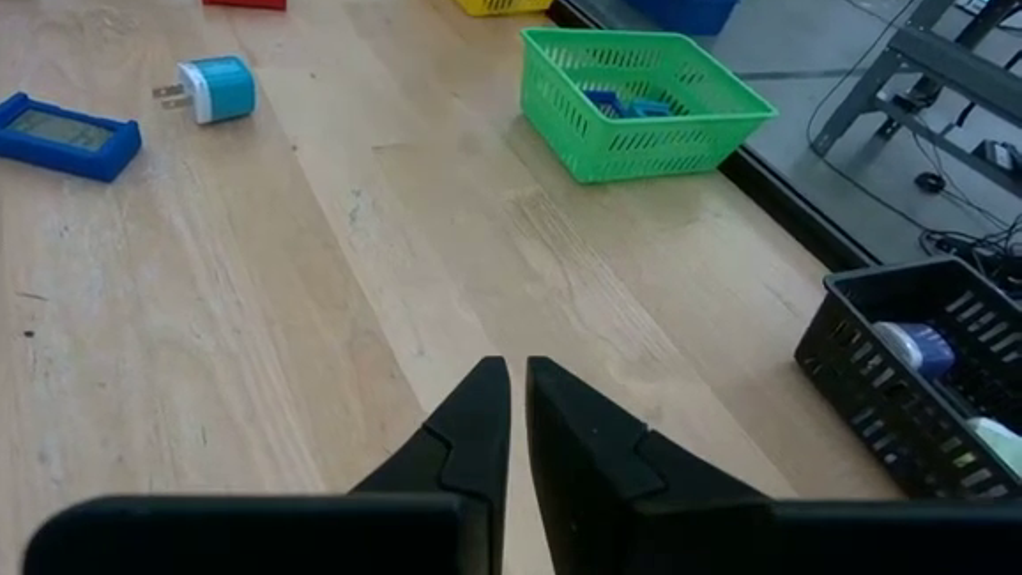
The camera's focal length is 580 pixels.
In three-dimensional space, how far apart are the green tray at 651,66 and the blue calculator at 76,144?
Close to 39.2 cm.
For the green tray, is its width over 7 cm?
Yes
